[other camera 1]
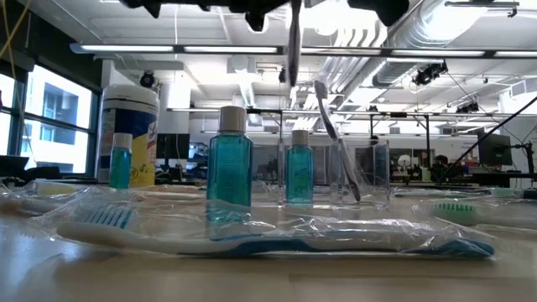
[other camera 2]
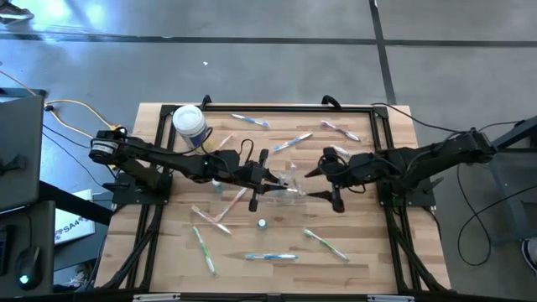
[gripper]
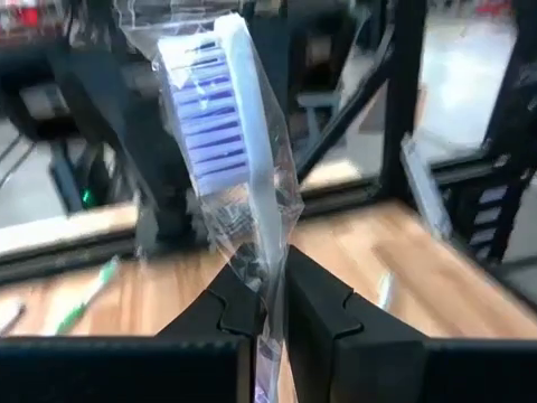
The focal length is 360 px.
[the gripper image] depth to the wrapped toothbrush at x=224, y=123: 3.0 in
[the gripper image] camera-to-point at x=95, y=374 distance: 1.3 in
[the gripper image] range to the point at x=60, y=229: 24.8 in
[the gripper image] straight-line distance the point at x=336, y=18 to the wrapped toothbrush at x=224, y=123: 5.9 in
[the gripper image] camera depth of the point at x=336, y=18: 7.7 in
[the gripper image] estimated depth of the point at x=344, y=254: 20.3 in
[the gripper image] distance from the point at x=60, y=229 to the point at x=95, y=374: 27.5 in
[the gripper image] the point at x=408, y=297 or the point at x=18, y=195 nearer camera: the point at x=408, y=297
